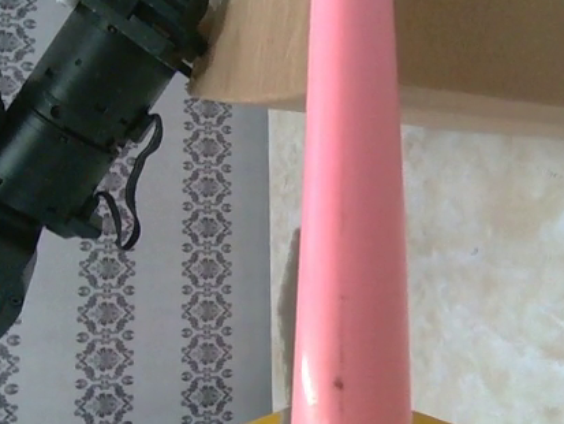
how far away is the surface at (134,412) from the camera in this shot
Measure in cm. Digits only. 72.5
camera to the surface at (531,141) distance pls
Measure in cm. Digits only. 27.0
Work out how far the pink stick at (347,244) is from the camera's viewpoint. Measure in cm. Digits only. 5.5
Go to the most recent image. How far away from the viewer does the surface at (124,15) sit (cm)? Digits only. 24.7
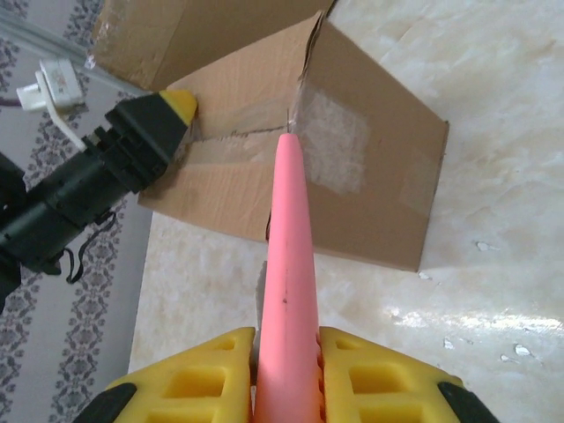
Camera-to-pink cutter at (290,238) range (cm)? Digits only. 9.5
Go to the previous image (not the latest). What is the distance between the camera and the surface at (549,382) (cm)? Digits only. 24.9
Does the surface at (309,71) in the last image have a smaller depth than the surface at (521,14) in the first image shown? No.
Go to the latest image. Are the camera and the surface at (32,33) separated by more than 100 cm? No.
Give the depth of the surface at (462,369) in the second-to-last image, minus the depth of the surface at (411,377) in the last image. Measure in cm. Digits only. 25.1
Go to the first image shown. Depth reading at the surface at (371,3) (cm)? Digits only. 6.5
